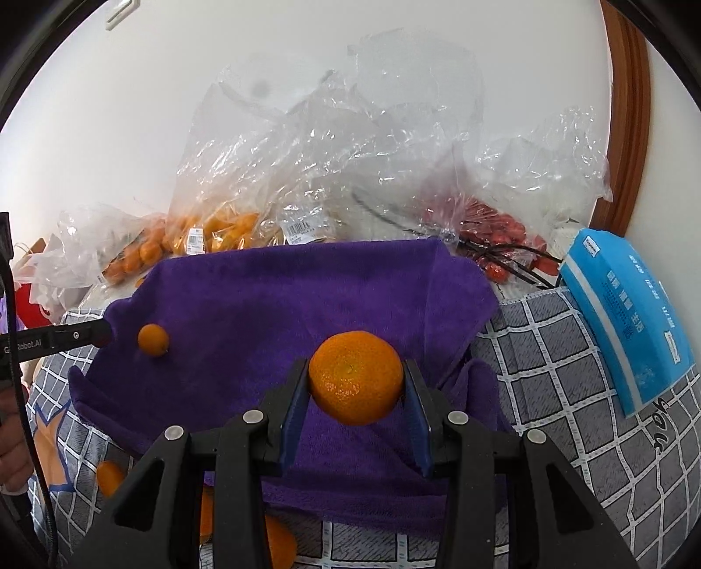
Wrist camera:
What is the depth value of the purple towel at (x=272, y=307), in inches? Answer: 9.4 in
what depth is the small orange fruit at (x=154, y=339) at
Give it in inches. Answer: 7.6 in
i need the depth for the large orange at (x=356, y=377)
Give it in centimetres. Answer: 9.8 cm
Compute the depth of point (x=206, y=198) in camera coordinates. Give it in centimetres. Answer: 29.8 cm
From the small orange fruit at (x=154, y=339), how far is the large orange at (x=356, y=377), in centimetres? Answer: 20.6 cm
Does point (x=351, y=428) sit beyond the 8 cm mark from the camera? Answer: yes
